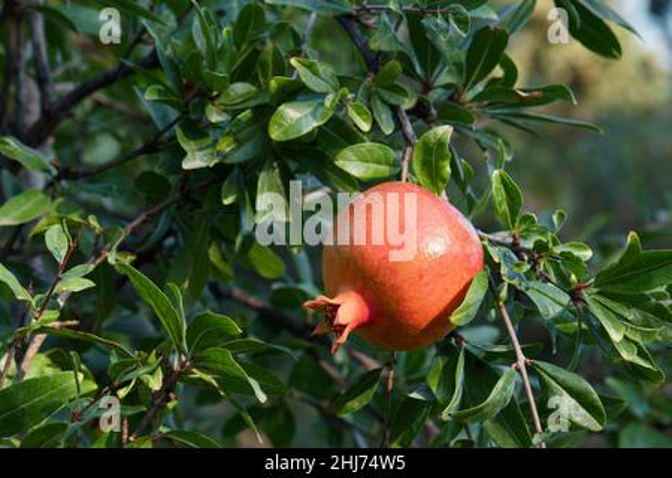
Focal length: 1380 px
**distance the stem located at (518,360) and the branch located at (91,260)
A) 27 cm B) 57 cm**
A

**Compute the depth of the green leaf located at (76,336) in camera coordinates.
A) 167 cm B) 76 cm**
B

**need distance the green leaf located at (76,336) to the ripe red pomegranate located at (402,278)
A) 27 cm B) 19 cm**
B

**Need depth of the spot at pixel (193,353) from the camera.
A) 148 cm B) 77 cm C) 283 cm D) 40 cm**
B

